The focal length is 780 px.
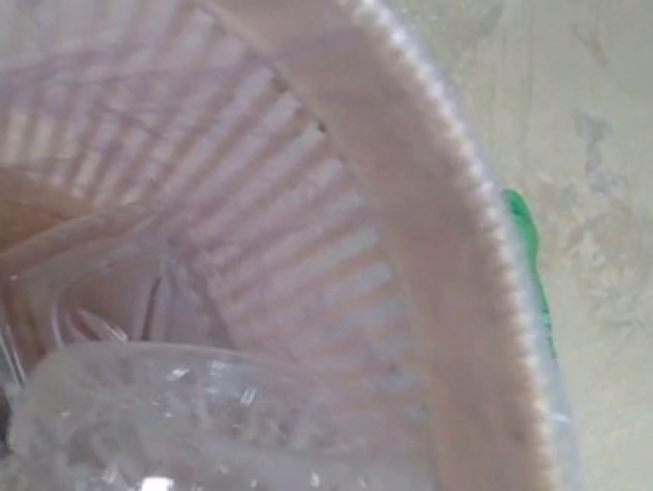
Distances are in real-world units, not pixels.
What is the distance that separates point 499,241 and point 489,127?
42.1cm

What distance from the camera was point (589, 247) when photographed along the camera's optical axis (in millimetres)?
525

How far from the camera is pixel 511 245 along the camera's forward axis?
4.27 inches

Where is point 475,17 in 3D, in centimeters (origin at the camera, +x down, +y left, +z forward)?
(-14.6, -9.5, 53.4)

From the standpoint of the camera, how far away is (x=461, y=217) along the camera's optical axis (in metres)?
0.111

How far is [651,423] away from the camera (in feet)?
1.674

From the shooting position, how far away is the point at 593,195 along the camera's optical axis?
0.538 m

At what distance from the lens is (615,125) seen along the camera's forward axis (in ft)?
1.846

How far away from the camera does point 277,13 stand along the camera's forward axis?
117 mm

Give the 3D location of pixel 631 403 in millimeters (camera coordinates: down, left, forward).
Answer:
(101, -193, 507)

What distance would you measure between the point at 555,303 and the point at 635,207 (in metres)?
0.102

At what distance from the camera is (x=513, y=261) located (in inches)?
4.25

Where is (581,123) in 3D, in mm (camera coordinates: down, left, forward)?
(-80, -169, 550)

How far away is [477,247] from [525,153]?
42.9cm

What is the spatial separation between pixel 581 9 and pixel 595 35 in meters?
0.020

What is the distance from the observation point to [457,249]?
114mm
